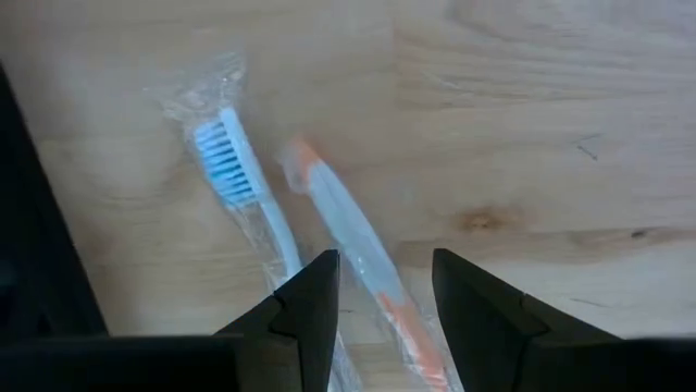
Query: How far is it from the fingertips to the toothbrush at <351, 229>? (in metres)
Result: Around 0.025 m, I'd say.
